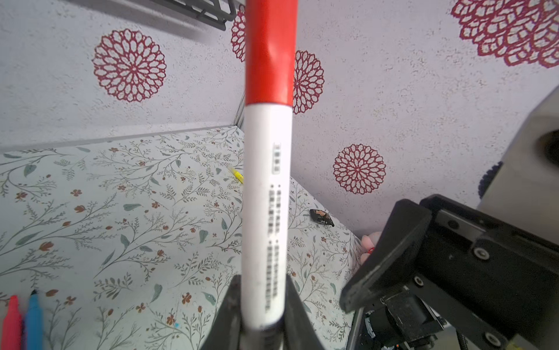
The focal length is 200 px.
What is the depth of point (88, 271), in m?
0.311
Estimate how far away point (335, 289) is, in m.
0.492
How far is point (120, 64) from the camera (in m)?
0.477
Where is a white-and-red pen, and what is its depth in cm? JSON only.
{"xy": [270, 15], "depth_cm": 5.4}
